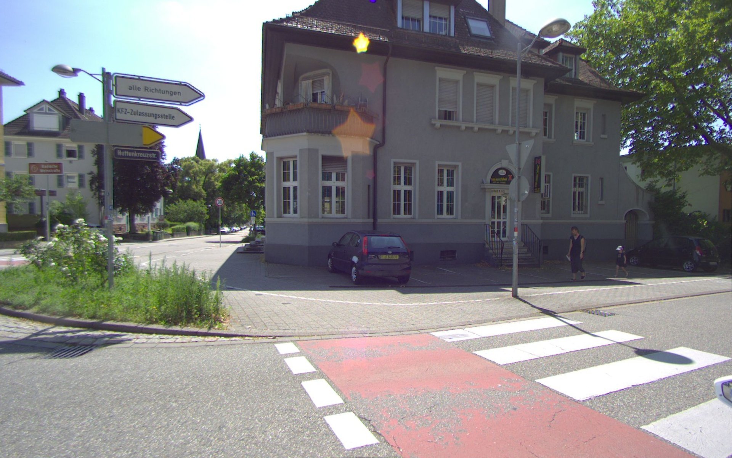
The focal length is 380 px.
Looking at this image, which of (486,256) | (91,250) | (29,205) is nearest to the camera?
(91,250)

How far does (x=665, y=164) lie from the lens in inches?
930

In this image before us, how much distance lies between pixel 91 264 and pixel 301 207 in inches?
288

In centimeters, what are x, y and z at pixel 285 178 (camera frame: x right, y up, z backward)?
(-371, 227, -1679)

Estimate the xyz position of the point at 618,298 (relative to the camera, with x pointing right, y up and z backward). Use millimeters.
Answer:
(5753, -1467, -8649)

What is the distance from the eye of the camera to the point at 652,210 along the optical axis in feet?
70.3

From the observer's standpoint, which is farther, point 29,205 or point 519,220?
point 29,205

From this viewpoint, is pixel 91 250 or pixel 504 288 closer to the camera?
pixel 91 250

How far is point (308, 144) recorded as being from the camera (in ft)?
44.5

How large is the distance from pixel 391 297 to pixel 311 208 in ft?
21.3

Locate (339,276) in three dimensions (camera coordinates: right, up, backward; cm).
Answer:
(-85, -127, -1102)

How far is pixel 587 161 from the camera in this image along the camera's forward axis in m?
20.1

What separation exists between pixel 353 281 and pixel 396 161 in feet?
22.5

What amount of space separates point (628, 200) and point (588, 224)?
10.0ft

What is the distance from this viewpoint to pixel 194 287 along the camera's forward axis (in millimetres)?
5990

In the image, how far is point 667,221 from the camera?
21.2m

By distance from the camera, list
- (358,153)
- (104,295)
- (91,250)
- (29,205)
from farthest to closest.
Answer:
1. (29,205)
2. (358,153)
3. (91,250)
4. (104,295)

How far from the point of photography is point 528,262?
16038 millimetres

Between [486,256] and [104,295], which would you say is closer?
[104,295]

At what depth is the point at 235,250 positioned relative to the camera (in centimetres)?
1854

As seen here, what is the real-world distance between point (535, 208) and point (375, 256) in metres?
10.8

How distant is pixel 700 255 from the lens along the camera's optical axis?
16.5 metres

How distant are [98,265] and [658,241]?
76.0 ft
